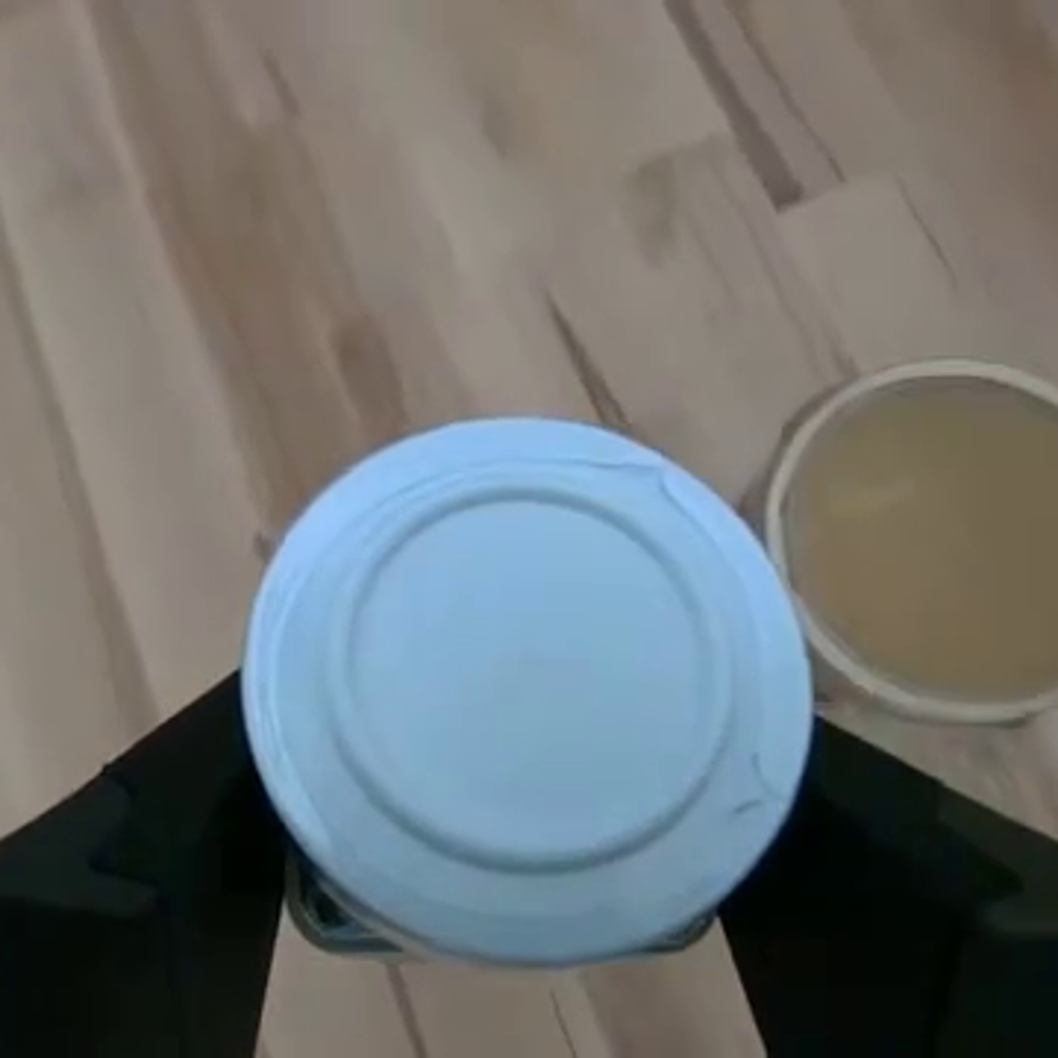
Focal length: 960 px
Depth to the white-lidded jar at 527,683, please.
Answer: 7.3 centimetres, roughly.
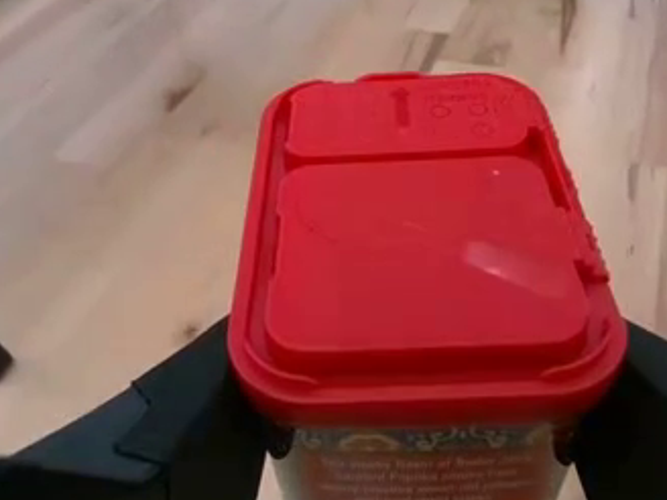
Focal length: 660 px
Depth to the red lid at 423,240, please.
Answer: 8.1 centimetres, roughly.
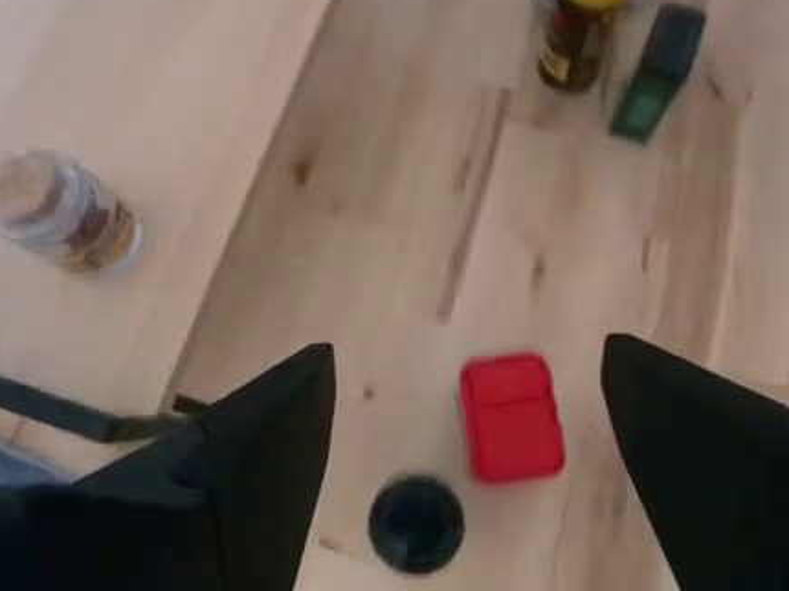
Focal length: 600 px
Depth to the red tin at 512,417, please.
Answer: 30.3 centimetres, roughly.
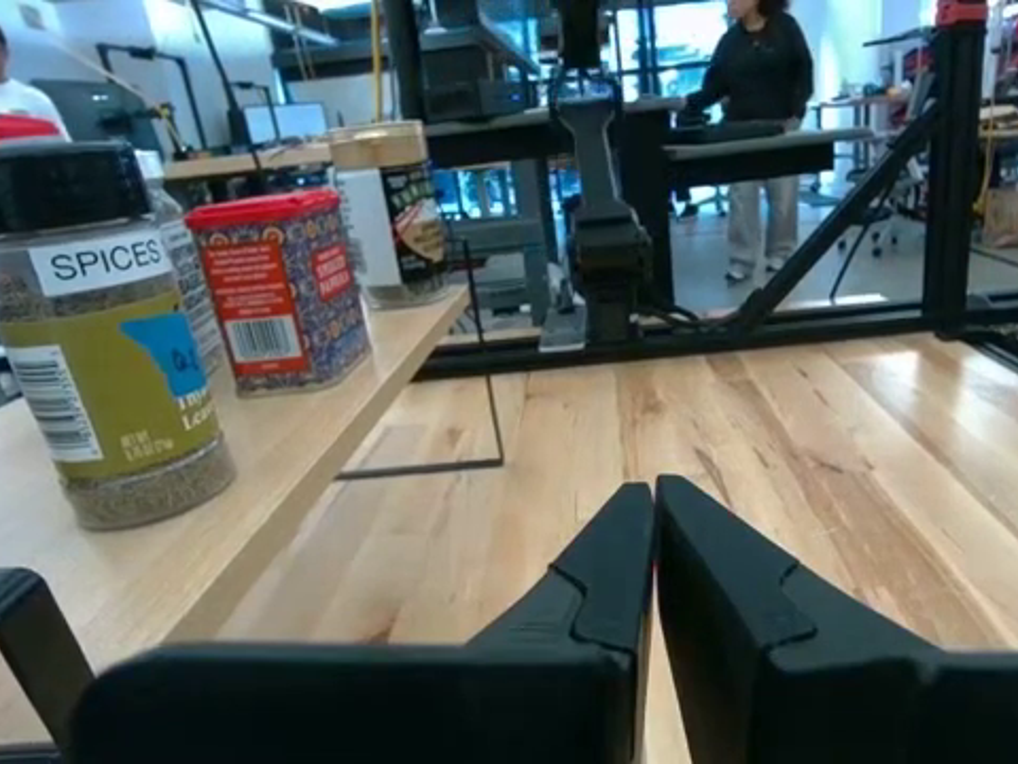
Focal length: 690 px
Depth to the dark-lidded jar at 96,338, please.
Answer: 19.2 centimetres, roughly.
